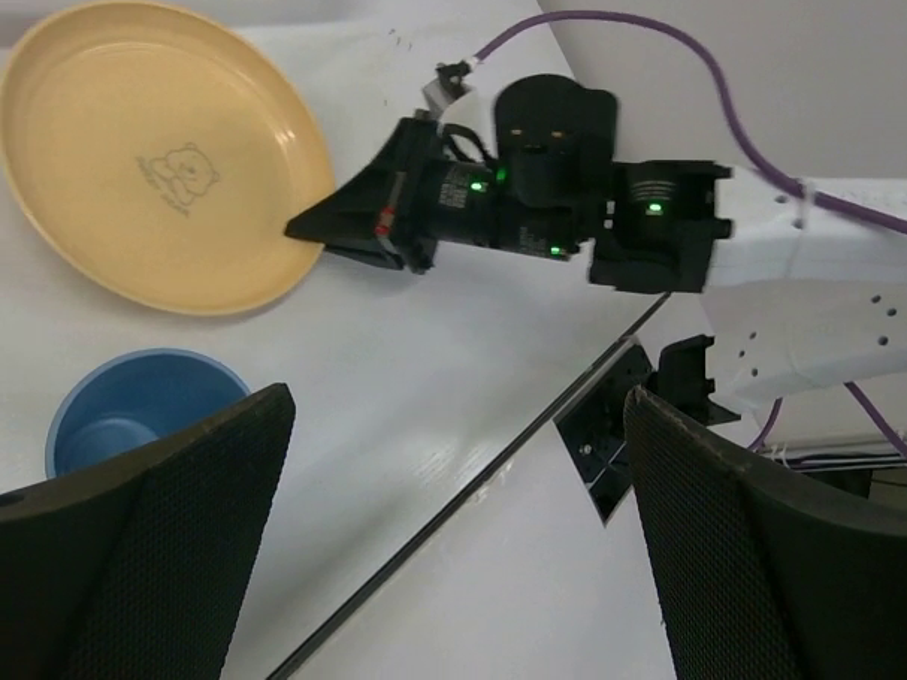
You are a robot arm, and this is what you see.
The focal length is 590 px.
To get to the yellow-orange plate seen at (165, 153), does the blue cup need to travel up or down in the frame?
up

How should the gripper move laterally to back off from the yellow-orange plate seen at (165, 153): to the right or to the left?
right

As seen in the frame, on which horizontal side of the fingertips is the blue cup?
left

